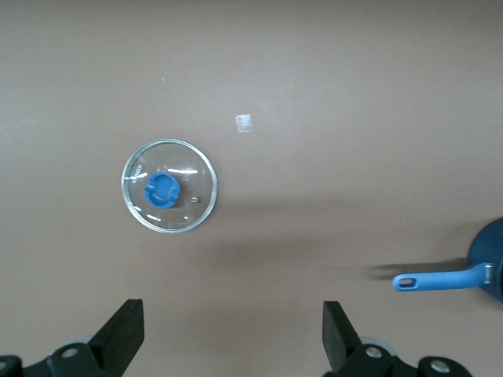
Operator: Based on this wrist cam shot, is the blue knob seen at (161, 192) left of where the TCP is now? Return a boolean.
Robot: True
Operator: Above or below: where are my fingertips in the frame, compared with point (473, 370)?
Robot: Above
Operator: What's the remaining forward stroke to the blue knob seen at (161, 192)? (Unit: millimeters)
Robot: 351
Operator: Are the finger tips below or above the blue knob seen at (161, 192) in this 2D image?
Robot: Below
